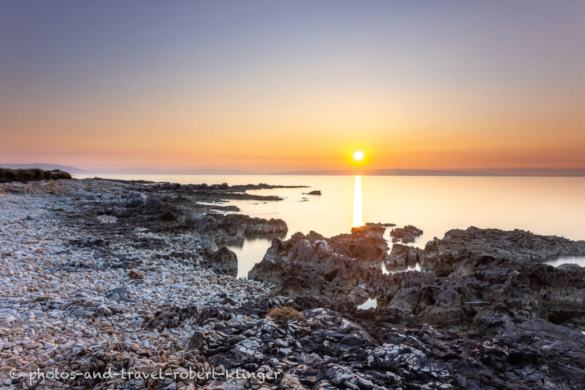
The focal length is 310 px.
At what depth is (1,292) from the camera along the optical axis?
877 cm

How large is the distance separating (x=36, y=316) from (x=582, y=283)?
20.6m

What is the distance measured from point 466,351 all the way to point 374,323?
2.50 metres

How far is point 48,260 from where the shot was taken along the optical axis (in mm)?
12469

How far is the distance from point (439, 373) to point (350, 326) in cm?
236

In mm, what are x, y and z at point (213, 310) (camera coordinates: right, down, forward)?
(-2316, 3403, 9031)

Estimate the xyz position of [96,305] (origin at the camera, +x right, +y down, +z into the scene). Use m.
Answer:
(-5.58, 3.16, 8.73)

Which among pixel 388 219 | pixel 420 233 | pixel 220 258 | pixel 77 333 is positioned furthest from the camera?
pixel 388 219

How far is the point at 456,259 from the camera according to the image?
1745cm

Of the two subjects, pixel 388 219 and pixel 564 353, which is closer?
pixel 564 353

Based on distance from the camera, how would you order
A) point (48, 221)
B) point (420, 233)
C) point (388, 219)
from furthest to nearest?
1. point (388, 219)
2. point (420, 233)
3. point (48, 221)

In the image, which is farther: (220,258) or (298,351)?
(220,258)

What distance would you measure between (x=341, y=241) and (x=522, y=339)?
48.1ft

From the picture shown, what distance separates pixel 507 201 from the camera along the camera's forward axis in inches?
2413

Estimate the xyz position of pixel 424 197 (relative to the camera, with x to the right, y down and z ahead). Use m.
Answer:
(31.09, 0.54, 72.31)

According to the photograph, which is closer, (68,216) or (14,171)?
(68,216)

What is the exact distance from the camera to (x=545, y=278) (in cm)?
1395

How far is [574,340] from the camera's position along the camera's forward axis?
7781mm

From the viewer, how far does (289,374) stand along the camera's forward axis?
586 cm

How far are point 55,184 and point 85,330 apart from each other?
168 feet

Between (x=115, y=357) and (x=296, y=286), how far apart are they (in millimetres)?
8473

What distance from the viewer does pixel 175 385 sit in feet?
18.3

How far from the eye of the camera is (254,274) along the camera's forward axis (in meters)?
15.9
